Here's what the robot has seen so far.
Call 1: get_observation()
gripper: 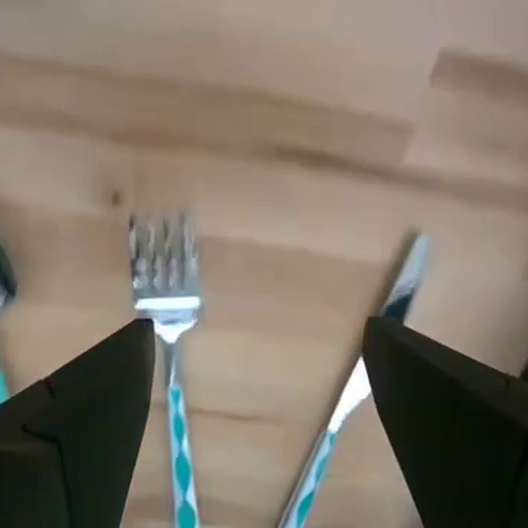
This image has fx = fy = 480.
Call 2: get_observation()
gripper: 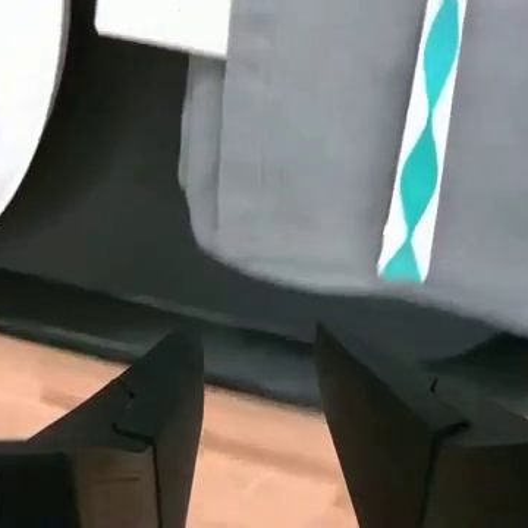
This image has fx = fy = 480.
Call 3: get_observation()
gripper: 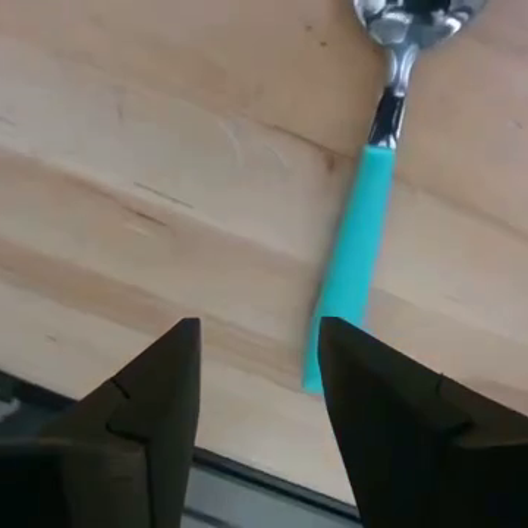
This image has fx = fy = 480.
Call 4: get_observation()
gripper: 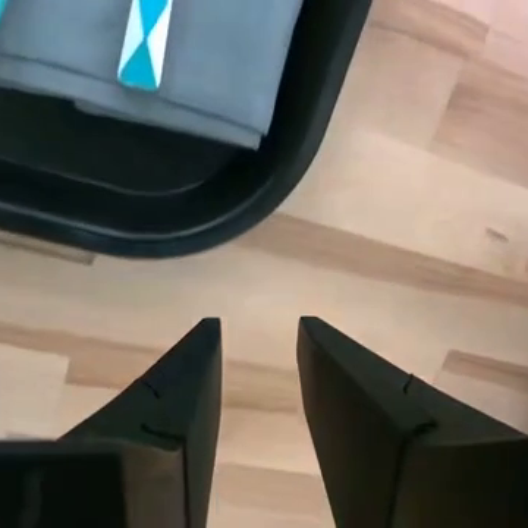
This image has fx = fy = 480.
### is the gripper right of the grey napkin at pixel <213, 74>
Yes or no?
Yes

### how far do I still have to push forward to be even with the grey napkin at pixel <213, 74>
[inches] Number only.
3.6

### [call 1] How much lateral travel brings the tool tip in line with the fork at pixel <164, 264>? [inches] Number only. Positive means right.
-1.4

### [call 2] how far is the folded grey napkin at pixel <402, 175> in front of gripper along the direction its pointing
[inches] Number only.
2.0

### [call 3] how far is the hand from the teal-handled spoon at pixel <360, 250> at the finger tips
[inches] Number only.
3.2

